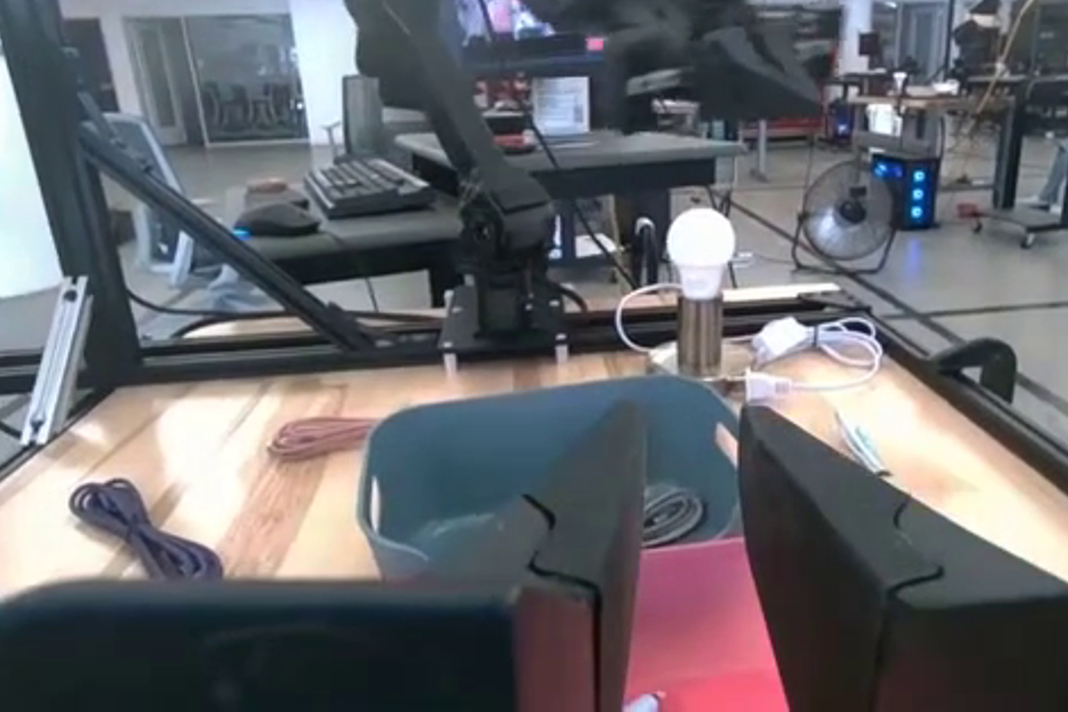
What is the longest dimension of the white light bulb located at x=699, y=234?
~2.9 inches.
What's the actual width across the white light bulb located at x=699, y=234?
~2.1 inches.
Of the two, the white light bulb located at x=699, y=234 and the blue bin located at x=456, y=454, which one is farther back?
The white light bulb.
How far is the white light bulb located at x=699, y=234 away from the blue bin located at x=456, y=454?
~10.6 inches.
